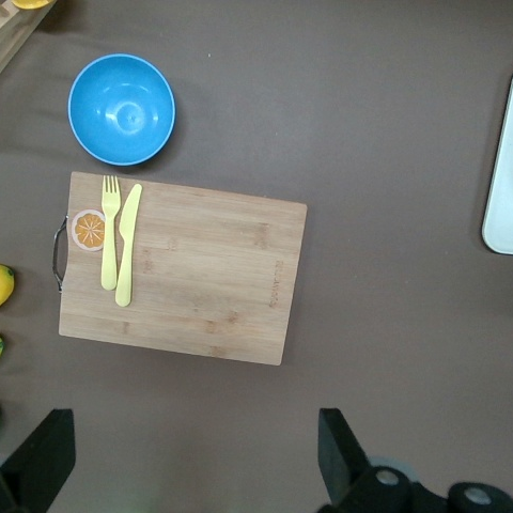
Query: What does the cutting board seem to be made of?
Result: Wood, possibly bamboo
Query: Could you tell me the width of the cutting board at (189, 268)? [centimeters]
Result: 23.6cm
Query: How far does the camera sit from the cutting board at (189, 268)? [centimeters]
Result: 58.2cm
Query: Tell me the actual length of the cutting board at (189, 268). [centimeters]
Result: 34.4cm
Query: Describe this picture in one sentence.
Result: A yellow fork and knife lie on a cutting board with an orange slice design, next to a blue bowl on a grey surface, with dark gripper fingers at the bottom edge.
